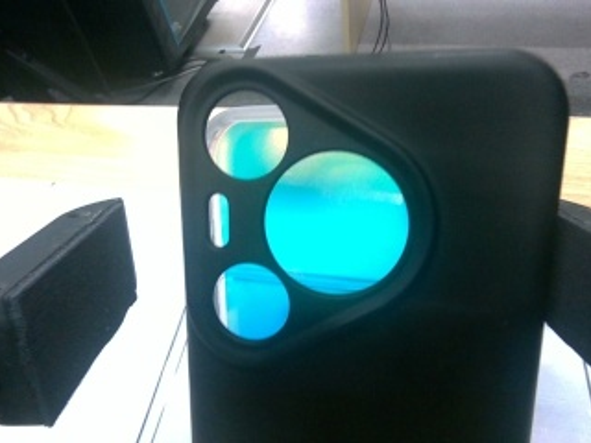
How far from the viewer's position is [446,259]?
7.9 cm

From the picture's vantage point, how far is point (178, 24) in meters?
1.510

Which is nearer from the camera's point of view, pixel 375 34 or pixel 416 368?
pixel 416 368

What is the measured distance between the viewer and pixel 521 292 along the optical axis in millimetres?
78

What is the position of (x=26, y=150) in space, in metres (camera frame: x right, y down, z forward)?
(-0.216, -0.057, 0.320)

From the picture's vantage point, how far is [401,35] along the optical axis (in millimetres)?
1540

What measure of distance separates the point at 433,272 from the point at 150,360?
14.1 centimetres

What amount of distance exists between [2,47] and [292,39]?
0.978m

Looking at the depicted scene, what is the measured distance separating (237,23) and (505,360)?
6.213 ft

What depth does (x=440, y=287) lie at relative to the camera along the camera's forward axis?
0.300 ft

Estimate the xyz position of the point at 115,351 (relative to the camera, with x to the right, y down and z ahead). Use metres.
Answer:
(-0.083, 0.060, 0.183)

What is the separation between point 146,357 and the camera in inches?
7.05

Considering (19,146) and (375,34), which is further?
(375,34)

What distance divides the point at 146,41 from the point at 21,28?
1.173 ft

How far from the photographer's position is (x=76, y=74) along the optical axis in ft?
4.113

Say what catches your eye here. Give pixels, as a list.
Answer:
- black phone case (383, 277)

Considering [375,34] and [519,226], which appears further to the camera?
[375,34]

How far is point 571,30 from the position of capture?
138.8cm
